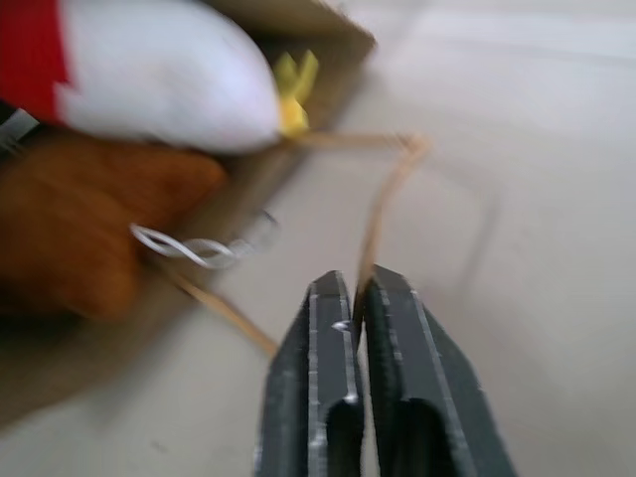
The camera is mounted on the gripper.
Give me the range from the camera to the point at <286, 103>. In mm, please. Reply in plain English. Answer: From the lens, the point at <286, 103> is about 165 mm away.
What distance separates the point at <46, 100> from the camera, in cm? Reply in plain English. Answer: The point at <46, 100> is at a depth of 14.0 cm.
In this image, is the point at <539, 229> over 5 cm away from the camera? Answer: yes
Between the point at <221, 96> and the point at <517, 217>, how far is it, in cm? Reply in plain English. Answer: Measured point to point, the point at <517, 217> and the point at <221, 96> are 11.0 cm apart.
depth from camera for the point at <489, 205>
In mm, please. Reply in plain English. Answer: The point at <489, 205> sits 129 mm from the camera.
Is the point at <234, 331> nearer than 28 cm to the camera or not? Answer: yes
